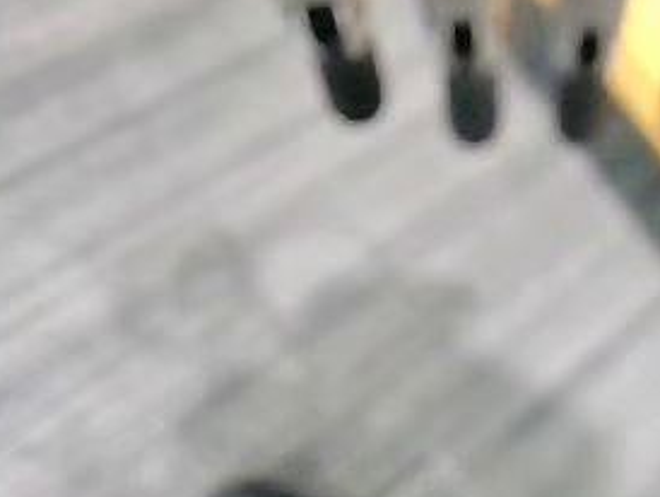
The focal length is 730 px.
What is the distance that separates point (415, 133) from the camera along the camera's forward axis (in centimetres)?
61.0

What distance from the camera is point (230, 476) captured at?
0.520 m

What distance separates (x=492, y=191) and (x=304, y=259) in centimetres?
16.6

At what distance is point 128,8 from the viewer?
0.627 meters

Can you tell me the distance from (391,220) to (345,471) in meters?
0.196

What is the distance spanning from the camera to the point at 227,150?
59.6 cm

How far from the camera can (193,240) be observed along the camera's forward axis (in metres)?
0.571

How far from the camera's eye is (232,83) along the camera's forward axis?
24.11 inches

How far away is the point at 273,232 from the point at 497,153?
0.199m

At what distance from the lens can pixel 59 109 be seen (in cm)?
59.7

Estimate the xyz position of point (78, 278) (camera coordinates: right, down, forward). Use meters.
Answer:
(-0.170, 0.022, 0.557)

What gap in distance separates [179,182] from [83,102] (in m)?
0.092

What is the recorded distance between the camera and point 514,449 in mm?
534

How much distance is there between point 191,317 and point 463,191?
0.233 m

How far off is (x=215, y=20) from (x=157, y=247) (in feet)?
0.643

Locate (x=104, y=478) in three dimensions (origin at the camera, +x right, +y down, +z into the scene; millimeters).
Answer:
(-144, 153, 518)

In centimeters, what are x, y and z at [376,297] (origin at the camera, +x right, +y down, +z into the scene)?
(3.7, 3.9, 56.5)

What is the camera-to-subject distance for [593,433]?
21.27 inches
